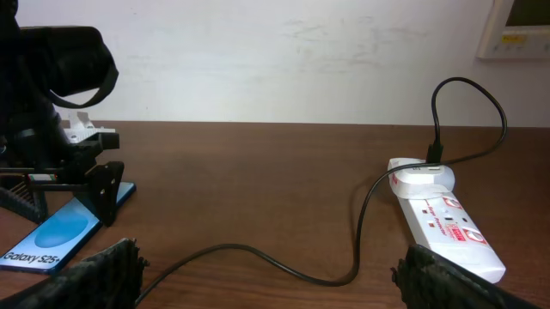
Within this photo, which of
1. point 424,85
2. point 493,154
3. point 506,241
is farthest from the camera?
point 424,85

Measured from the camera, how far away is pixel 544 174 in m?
0.429

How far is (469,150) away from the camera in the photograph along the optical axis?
1.644 ft

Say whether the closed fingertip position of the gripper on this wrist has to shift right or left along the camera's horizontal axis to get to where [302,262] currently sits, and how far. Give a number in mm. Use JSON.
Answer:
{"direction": "right", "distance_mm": 32}

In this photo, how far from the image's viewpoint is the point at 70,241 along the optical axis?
320 millimetres

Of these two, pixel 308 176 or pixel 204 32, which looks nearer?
pixel 308 176

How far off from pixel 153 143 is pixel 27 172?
27.5 cm

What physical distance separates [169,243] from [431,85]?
565 millimetres

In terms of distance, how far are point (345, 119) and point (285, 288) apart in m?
0.434

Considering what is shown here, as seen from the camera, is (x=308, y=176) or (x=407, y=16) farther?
(x=407, y=16)

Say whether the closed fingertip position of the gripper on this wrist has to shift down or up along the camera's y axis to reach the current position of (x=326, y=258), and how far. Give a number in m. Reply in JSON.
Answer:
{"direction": "down", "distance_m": 0.079}

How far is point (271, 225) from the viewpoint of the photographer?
34.9 cm

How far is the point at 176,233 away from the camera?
13.42 inches

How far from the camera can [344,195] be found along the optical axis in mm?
398

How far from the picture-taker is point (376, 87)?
0.580 m

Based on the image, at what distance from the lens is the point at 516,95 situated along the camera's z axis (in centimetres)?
56.3

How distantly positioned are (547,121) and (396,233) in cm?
52.4

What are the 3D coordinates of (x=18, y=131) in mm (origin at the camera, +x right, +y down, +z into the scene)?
(-248, -21, 269)

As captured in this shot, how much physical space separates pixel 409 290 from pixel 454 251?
0.232 m

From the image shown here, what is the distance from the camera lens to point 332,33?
1.764 feet

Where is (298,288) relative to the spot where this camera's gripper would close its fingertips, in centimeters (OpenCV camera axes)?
(2.6, 9.7, 17.6)

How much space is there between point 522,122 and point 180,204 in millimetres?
704

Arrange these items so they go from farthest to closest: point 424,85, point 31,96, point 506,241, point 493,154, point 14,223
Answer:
1. point 424,85
2. point 493,154
3. point 14,223
4. point 506,241
5. point 31,96

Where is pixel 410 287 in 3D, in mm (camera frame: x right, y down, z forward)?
(45, 44, 90)

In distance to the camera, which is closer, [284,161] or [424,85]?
[284,161]

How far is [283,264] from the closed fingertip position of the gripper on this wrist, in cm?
21.6

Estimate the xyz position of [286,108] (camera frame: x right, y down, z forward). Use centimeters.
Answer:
(3.1, -10.0, 61.9)
